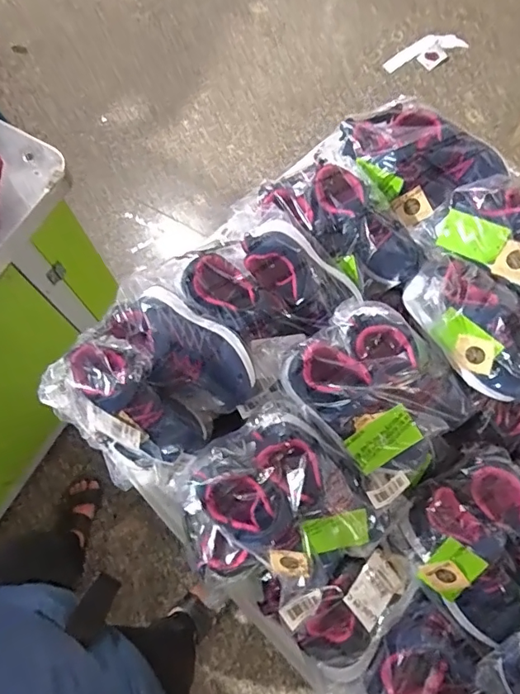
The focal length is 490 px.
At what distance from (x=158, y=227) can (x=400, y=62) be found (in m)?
1.115

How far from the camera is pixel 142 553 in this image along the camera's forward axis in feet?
4.245

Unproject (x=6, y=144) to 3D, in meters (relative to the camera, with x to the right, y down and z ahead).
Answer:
(-0.423, -0.338, 0.820)

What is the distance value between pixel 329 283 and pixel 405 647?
438 mm

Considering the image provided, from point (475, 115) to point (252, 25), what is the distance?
885 mm

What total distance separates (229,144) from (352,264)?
3.960 feet

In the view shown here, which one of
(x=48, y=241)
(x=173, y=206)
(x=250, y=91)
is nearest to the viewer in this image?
(x=48, y=241)

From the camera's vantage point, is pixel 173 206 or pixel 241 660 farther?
pixel 173 206

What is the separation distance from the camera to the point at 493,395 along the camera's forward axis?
2.042 feet

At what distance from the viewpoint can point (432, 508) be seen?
1.977 ft

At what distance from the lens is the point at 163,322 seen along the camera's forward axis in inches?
22.72

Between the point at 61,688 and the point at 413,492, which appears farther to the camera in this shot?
the point at 413,492

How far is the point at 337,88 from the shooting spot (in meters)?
1.808

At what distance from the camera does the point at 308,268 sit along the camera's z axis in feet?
1.973

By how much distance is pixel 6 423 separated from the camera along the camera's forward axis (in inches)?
38.27

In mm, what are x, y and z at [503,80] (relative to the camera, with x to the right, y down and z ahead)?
(904, -989, 1828)

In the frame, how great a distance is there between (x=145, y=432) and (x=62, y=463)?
892mm

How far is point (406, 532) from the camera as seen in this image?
1.987 feet

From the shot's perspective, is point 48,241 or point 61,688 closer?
point 61,688

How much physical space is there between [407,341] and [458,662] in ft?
1.193

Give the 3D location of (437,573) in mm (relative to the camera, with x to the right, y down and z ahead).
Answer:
(214, 272, 591)

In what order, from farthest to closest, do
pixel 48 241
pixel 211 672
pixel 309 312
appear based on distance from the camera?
pixel 211 672, pixel 48 241, pixel 309 312

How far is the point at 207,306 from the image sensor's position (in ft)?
1.957
